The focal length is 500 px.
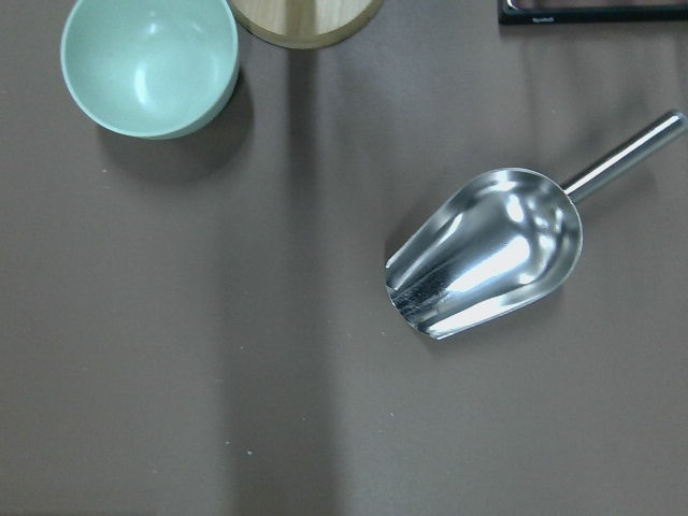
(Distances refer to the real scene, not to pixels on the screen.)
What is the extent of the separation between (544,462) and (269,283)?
25.6 centimetres

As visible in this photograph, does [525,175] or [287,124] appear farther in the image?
[287,124]

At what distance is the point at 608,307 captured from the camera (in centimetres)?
38.5

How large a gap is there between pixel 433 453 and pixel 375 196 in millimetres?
207

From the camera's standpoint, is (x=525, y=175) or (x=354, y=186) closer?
(x=525, y=175)

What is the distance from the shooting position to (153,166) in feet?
1.361

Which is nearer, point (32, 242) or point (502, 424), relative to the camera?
point (502, 424)

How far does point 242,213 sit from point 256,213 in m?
0.012

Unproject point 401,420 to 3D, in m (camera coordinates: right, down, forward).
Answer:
(0.045, 0.129, 0.389)

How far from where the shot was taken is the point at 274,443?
39.4 centimetres

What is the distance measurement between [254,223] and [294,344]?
0.104 m

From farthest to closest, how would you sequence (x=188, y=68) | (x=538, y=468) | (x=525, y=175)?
(x=188, y=68) → (x=538, y=468) → (x=525, y=175)

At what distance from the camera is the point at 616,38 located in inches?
15.63

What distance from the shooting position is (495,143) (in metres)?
0.399

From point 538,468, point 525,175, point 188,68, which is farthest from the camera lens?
point 188,68

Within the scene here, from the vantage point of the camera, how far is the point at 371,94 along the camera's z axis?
1.335 feet

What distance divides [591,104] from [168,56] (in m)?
0.347

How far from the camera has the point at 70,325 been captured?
410 millimetres

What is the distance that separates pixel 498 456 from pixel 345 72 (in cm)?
33.0

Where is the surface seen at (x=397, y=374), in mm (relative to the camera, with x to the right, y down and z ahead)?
(42, 94, 392)

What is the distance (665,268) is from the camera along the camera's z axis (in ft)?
1.259

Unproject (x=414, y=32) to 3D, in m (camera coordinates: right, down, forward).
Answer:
(0.058, -0.184, 0.408)

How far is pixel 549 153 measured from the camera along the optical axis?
1.297 feet
